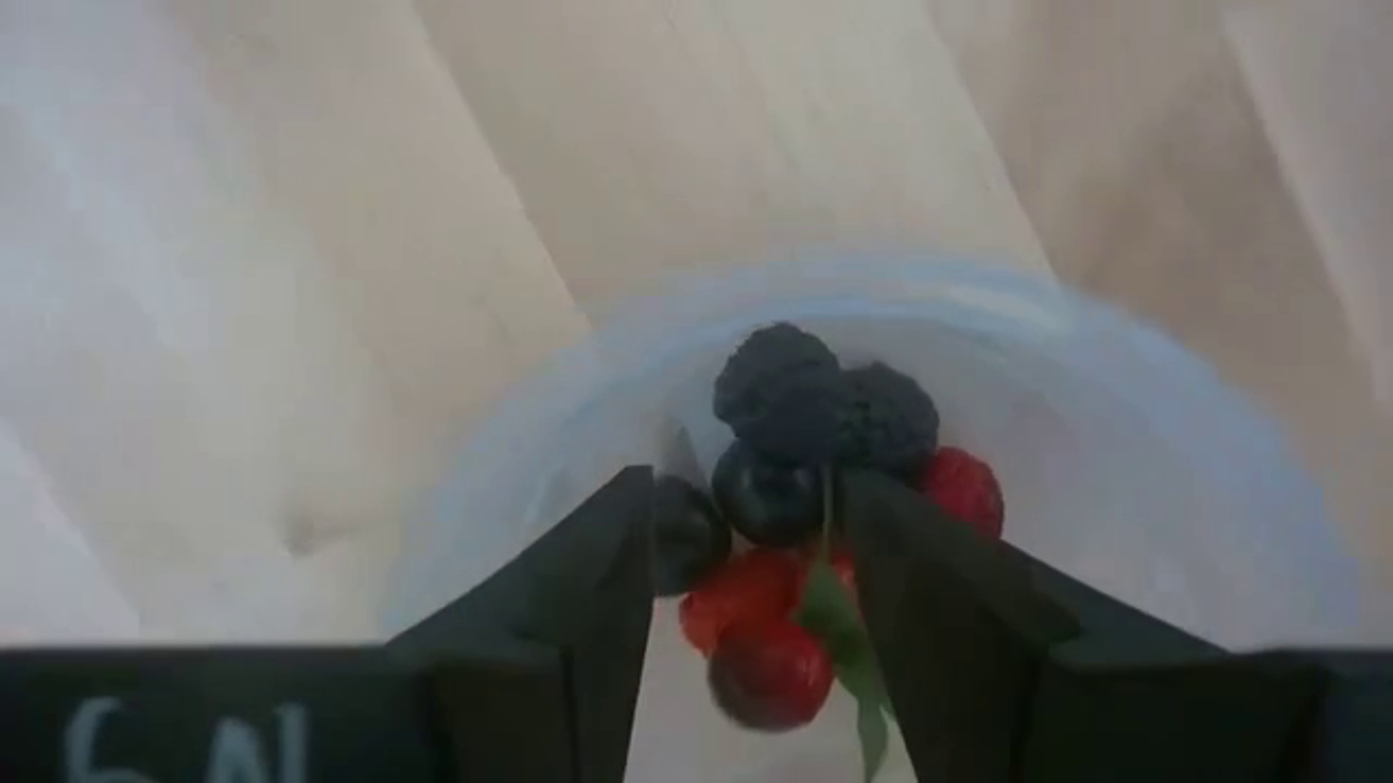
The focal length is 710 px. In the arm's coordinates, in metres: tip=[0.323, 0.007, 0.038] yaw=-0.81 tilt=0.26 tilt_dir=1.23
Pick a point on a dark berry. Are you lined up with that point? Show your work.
Dark berry: pixel (767, 490)
Where the gripper would land: (770, 468)
Offset right in the image ≈ -0.001 m
Offset up in the image ≈ -0.004 m
Image right, in the arm's axes = (cos(yaw), sin(yaw)) = (cos(-0.81), sin(-0.81)) = (0.689, -0.724)
Image up, in the arm's axes = (-sin(yaw), cos(yaw)) = (0.724, 0.689)
Move = offset right * image right + offset up * image up = -0.001 * (0.689, -0.724) + (-0.004) * (0.724, 0.689) = (-0.004, -0.002) m
Goal = tip + move = (0.323, 0.007) + (-0.004, -0.002) = (0.319, 0.005) m
Length of the move = sqrt((-0.004)^2 + (-0.002)^2) = 0.004 m
Lined up (within 0.02 m)? 0.004 < 0.02, so yes
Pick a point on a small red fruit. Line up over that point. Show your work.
Small red fruit: pixel (980, 503)
Where the gripper would land: (770, 468)
Offset right in the image ≈ 0.040 m
Offset up in the image ≈ -0.007 m
Image right, in the arm's axes = (cos(yaw), sin(yaw)) = (cos(-0.81), sin(-0.81)) = (0.689, -0.724)
Image up, in the arm's axes = (-sin(yaw), cos(yaw)) = (0.724, 0.689)
Move = offset right * image right + offset up * image up = 0.040 * (0.689, -0.724) + (-0.007) * (0.724, 0.689) = (0.022, -0.034) m
Goal = tip + move = (0.323, 0.007) + (0.022, -0.034) = (0.345, -0.027) m
Length of the move = sqrt(0.022^2 + (-0.034)^2) = 0.040 m
Lined up already (within 0.02 m)? 0.040 >= 0.02, so no
